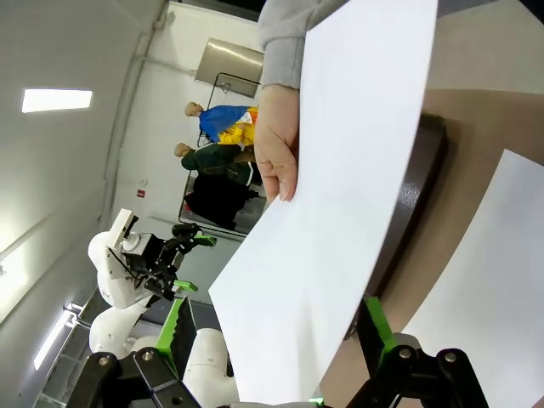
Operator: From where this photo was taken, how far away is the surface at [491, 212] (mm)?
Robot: 287 mm
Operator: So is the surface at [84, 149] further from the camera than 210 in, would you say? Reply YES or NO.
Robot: NO
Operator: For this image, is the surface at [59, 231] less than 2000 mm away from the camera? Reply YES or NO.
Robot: NO
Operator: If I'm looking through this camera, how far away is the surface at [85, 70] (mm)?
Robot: 2322 mm
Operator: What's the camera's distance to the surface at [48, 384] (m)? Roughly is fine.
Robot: 2.20 m
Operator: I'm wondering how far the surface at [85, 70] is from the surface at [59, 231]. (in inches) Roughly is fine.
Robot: 65 in
